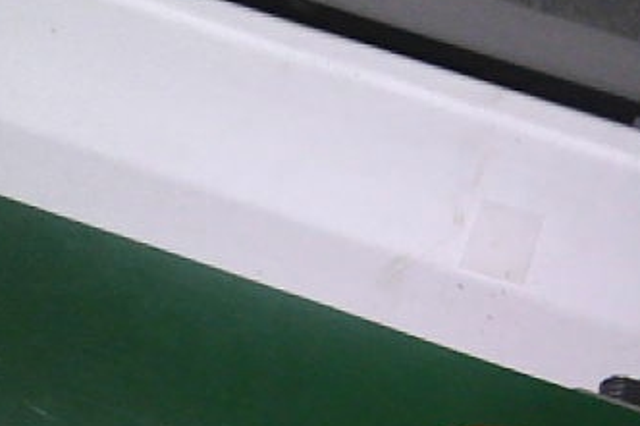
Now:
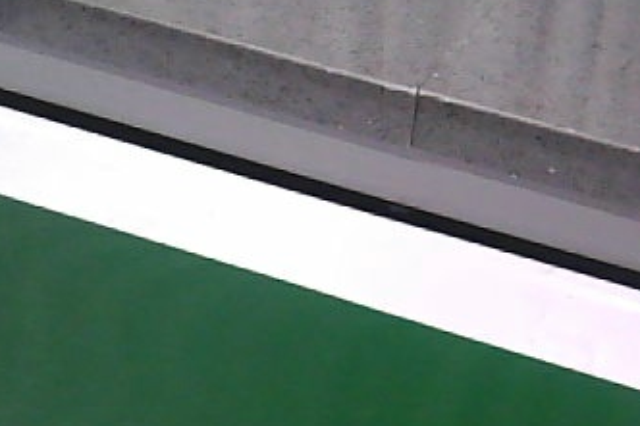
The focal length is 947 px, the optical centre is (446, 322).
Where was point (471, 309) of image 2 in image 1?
[383, 169]
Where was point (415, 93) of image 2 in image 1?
out of view
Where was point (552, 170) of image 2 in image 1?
out of view
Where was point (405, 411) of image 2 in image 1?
out of view
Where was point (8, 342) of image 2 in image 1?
out of view
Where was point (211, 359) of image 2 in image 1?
out of view
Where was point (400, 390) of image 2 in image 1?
[225, 399]
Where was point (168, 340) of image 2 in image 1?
out of view
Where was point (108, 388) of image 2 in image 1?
out of view
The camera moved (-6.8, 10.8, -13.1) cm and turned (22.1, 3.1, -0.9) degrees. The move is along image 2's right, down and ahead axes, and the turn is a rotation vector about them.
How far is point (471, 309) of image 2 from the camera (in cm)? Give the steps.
In image 1: (383, 169)
Lens distortion: small
Without the rotation = (383, 169) rotated by (-22.1, -3.1, 0.9) degrees = (329, 538)
Parallax in y = 538 − 309 = 229 px
Pixels from centre = 538 − 322 = 216 px
Depth = (focal length × move down − pixels from centre × move ahead) / parallax = (947 × 10.8 − 216 × (-13.1)) / 229 = (10227.6 − (-2829.6)) / 229 = 13057.2 / 229 = 57.0 cm
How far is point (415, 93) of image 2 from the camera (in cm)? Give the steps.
In image 1: out of view, so can't triangulate
Depth ≈ 57.2 cm
